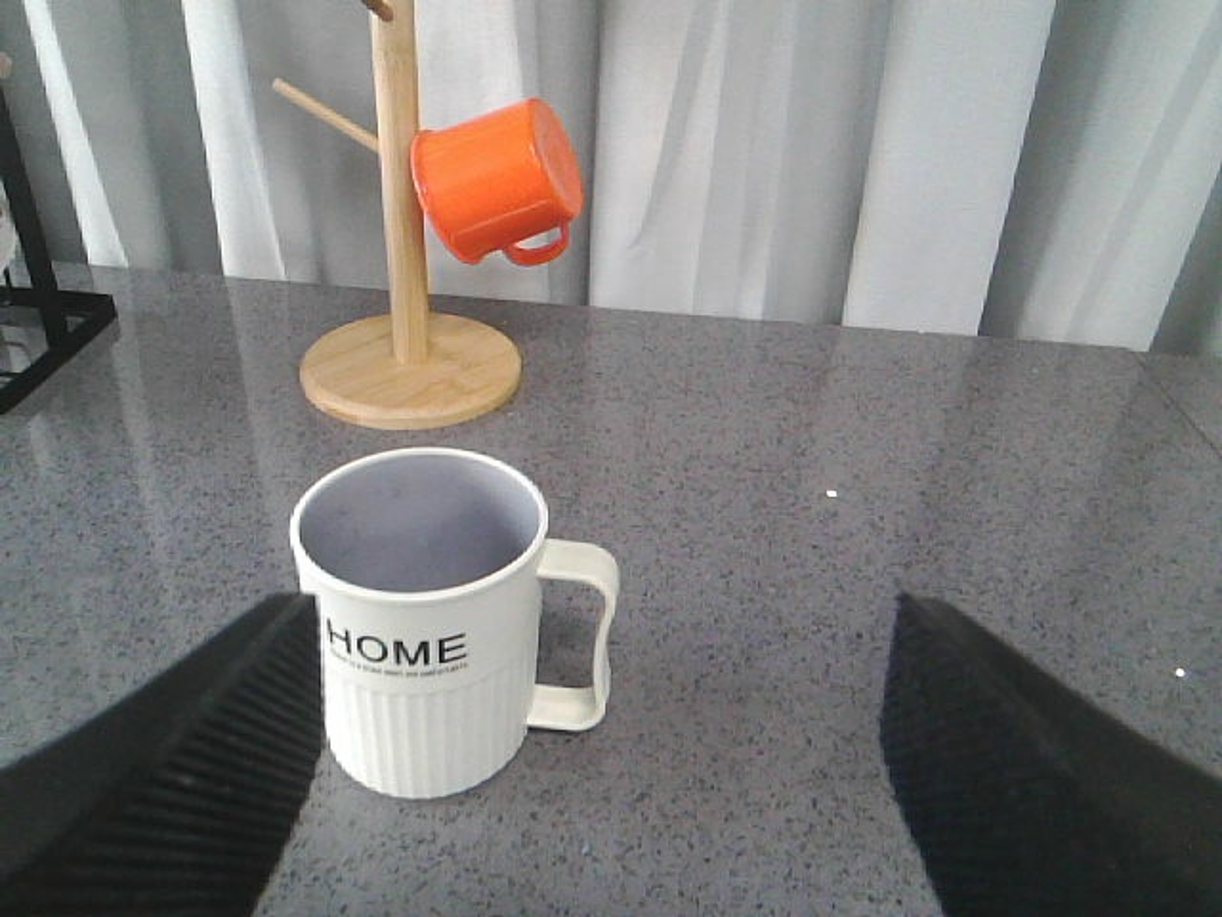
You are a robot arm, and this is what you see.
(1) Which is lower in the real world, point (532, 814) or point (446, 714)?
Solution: Point (532, 814)
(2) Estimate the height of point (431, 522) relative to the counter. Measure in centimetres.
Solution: 6.6 cm
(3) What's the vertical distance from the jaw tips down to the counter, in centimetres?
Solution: 20.1 cm
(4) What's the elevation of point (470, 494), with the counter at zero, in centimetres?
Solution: 8.2 cm
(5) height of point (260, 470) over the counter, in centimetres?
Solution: 0.0 cm
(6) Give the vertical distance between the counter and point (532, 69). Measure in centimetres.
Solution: 16.0 cm
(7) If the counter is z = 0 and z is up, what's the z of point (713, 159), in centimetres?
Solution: 11.5 cm
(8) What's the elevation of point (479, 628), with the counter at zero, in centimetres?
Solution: 8.0 cm
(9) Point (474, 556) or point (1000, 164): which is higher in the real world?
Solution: Point (1000, 164)
